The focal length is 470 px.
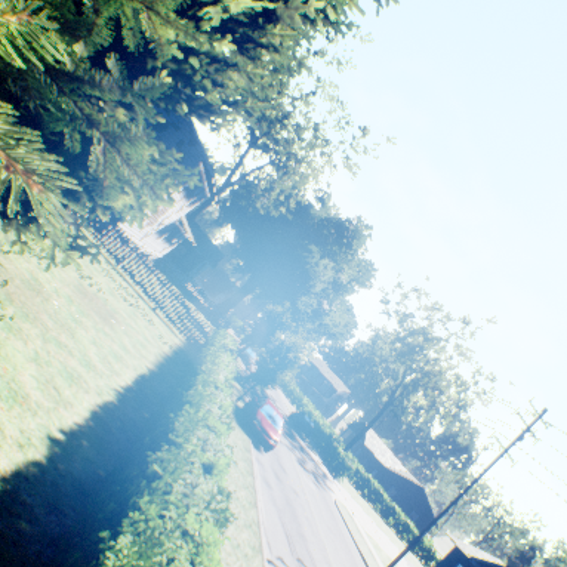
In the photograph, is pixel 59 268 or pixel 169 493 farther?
pixel 59 268

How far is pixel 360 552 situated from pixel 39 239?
21.3 m

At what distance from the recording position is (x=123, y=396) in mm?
12449

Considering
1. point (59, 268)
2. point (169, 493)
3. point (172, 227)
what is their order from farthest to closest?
point (172, 227) → point (59, 268) → point (169, 493)

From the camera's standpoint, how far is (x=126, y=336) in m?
17.5

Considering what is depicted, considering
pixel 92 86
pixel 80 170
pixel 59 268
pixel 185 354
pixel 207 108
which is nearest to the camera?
pixel 92 86

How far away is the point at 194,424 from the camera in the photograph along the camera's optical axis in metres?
8.00

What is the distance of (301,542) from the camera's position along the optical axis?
15.6m

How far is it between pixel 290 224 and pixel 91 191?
186 ft

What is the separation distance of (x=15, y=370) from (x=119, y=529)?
539cm

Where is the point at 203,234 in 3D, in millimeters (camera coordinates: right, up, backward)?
(-9784, 6015, -63639)

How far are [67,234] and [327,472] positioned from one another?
34.8 m

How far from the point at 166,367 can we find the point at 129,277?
1175cm

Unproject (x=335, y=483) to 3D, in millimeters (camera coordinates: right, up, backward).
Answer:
(4577, -17262, -39406)

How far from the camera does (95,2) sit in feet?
11.6

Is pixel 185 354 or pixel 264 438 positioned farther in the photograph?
pixel 185 354

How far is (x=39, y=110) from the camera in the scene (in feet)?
11.6

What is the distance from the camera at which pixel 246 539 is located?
1129 centimetres

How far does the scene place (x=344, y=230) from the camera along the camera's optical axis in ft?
244

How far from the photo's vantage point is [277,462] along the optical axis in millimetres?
23639

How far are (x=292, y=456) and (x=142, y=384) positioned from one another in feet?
58.1

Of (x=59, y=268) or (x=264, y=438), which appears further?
(x=264, y=438)

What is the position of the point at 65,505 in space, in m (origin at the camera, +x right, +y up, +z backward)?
(-2.98, -3.13, -6.93)
